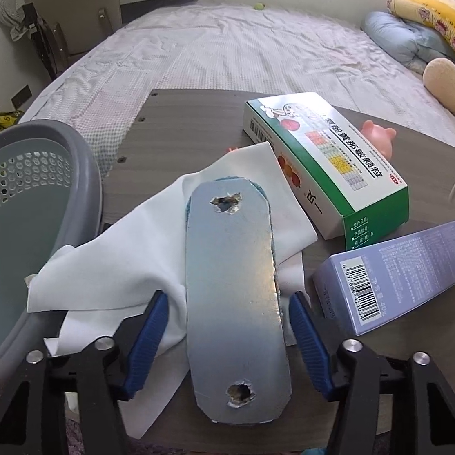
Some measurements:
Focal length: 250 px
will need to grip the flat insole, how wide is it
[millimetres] approximately 43 mm
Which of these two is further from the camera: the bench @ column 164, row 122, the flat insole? the bench
